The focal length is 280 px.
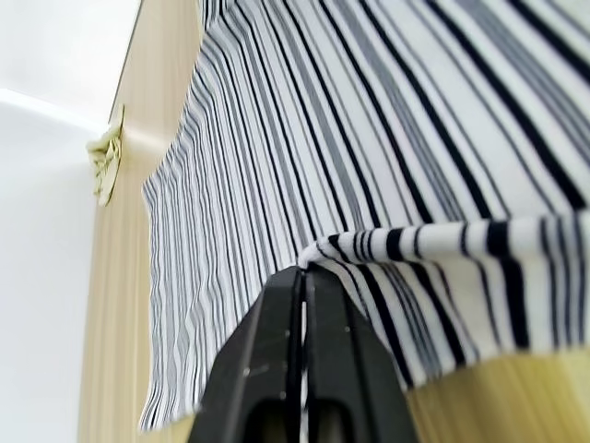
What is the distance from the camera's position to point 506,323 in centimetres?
7.6

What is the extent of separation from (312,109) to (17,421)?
807mm

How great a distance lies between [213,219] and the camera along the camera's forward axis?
239mm

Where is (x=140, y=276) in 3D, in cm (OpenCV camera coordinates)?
(-21.9, 4.8, 38.8)

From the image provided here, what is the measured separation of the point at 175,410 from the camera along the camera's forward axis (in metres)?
0.25

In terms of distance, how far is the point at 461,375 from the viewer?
0.284 ft

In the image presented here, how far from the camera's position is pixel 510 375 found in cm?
8.2

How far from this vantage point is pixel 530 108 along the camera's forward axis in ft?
0.28

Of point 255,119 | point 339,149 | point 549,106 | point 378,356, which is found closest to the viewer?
point 378,356

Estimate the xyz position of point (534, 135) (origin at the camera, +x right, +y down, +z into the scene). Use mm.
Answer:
(67, -30, 79)

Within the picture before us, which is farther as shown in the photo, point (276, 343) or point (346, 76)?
point (346, 76)

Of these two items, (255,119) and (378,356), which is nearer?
(378,356)

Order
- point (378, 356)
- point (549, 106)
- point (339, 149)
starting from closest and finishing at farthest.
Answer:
point (378, 356) < point (549, 106) < point (339, 149)

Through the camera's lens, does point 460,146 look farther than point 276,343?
Yes

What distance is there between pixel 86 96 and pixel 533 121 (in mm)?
1043

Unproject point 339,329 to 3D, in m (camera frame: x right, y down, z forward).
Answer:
(0.009, 0.020, 0.063)

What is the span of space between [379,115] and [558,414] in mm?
123

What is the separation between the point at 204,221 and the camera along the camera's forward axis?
0.26 m

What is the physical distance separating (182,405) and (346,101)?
0.27 m

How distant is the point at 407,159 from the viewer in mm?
115

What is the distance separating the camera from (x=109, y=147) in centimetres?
64.9

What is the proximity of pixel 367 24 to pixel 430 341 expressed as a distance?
15.0 cm

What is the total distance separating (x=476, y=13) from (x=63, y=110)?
1.06 m
